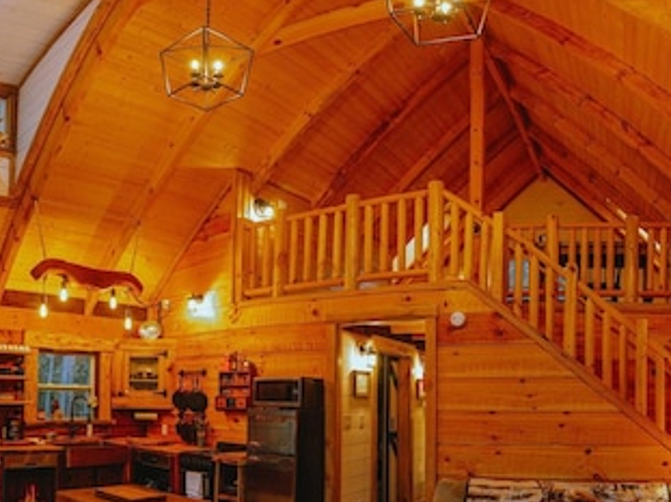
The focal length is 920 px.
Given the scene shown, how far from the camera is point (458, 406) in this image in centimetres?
815

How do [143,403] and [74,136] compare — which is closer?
[74,136]

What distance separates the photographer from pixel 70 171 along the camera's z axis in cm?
966

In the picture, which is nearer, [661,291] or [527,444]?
[527,444]

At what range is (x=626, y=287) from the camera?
967 cm

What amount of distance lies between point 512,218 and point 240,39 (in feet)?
23.8

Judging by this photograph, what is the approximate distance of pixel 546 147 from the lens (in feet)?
44.3

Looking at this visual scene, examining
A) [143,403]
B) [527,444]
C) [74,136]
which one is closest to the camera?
[527,444]

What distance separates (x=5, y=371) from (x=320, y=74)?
4.76 meters

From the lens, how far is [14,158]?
389 inches

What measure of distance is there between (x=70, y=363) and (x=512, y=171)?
23.6 ft

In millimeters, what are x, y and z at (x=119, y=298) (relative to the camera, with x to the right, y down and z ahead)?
(-2566, 572, 11445)

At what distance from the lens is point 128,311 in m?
11.7

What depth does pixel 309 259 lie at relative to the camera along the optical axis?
31.9 ft

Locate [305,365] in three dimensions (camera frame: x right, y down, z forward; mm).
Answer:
(-294, 1159, 9446)

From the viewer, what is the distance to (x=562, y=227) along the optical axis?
400 inches

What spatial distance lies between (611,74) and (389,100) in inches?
139

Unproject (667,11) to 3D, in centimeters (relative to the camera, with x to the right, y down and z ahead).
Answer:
(251, -181, 677)

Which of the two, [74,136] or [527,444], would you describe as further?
[74,136]

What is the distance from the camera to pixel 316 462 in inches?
346

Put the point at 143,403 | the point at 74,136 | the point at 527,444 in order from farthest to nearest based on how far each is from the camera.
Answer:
1. the point at 143,403
2. the point at 74,136
3. the point at 527,444

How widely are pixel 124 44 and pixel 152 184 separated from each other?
5.56 feet

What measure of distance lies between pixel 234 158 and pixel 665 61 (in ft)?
15.9
